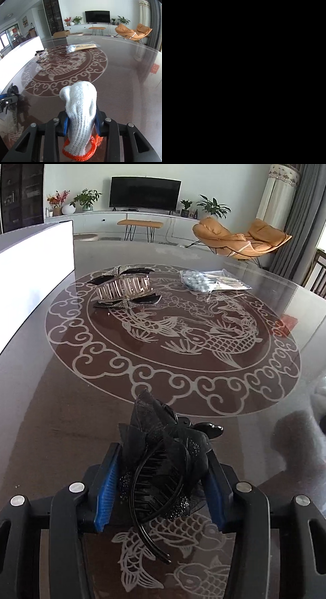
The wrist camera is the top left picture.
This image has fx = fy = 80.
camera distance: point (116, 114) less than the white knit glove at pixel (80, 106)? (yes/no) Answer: no
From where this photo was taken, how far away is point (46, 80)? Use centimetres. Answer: 21.0 cm
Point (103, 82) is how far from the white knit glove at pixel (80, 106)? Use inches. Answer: 4.3 in
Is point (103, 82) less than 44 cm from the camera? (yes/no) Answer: yes
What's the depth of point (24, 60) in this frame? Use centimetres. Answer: 31.4 cm
